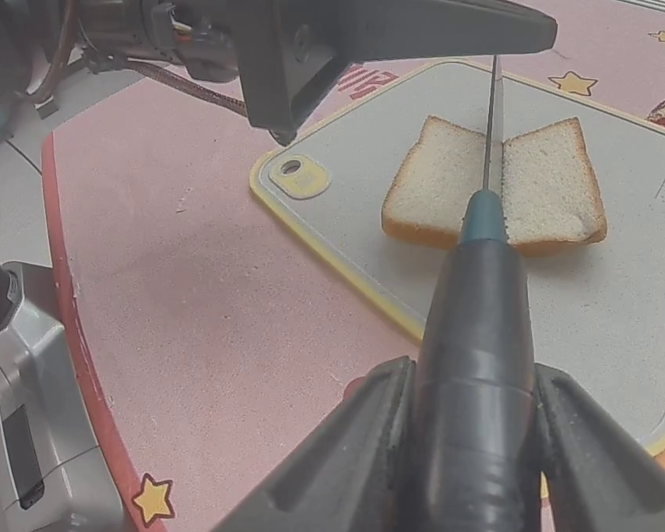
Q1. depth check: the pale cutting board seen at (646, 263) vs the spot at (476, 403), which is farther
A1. The pale cutting board seen at (646, 263).

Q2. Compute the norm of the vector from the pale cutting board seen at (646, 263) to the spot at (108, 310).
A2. 0.270 meters.

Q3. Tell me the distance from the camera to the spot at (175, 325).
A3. 0.207 meters.

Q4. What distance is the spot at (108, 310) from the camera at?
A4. 0.225 meters.

